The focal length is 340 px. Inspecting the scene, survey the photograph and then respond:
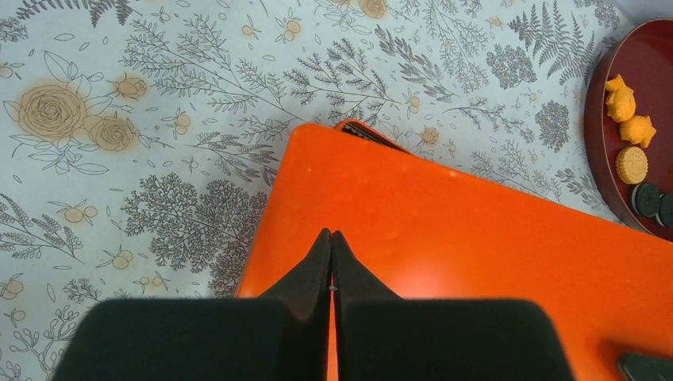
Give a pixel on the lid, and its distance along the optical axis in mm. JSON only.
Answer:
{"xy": [476, 239], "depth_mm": 237}

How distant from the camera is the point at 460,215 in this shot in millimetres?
237

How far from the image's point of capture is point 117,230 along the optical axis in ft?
0.851

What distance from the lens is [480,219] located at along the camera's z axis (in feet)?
0.783

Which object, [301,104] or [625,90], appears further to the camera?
[625,90]

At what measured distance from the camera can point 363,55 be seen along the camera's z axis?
1.089 feet

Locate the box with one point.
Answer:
[366,131]

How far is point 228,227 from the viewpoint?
286 millimetres

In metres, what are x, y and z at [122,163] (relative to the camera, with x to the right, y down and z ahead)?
(-0.167, -0.024, 0.262)

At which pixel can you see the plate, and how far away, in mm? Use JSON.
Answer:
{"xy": [651, 71], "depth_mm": 474}

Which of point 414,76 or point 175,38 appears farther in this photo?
point 414,76

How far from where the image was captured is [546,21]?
41.5cm

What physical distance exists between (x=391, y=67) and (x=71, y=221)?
306mm

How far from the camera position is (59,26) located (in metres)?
0.252

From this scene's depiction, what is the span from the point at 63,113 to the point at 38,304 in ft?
0.459

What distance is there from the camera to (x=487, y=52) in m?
0.383

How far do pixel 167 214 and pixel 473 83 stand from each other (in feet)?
1.094

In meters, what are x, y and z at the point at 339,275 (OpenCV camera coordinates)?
(0.000, 0.023, 0.095)

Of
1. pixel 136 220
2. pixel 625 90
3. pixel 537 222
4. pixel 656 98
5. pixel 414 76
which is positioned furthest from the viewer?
pixel 656 98

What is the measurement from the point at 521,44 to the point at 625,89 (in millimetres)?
159
